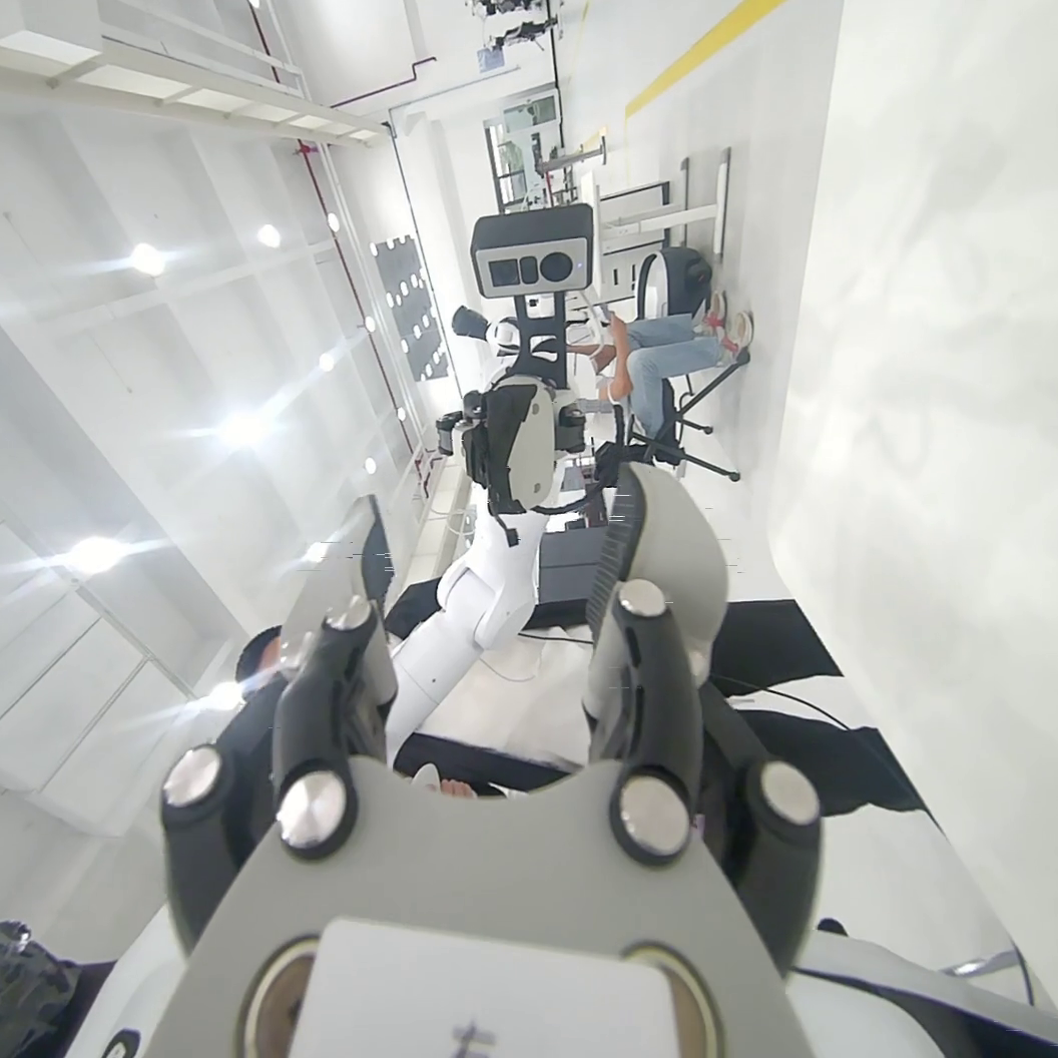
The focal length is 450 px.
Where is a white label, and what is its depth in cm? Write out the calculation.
Position in the image: (389, 990)
Endpoints: (308, 988), (668, 988)
Size in the image = 668 - 308 = 360 px
Actual size ≈ 3.6 cm
Depth = focal length × actual size / size in the image = 450 × 3.6 / 360 = 4.5 cm
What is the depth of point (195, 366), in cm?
382.8
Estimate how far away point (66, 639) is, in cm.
292.4
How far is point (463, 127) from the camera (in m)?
5.156
